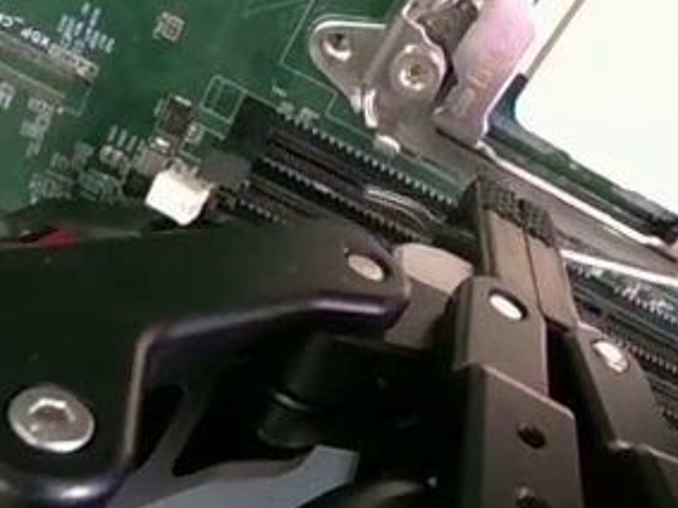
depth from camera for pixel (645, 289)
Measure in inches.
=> Roughly 6.9 inches.
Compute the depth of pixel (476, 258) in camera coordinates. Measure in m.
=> 0.135 meters or so.
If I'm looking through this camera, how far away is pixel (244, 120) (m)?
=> It's about 0.159 meters away.
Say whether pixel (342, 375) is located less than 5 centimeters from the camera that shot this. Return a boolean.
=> False
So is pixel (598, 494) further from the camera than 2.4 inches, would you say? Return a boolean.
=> True
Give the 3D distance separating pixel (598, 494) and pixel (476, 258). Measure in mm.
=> About 43 millimeters, straight-line.
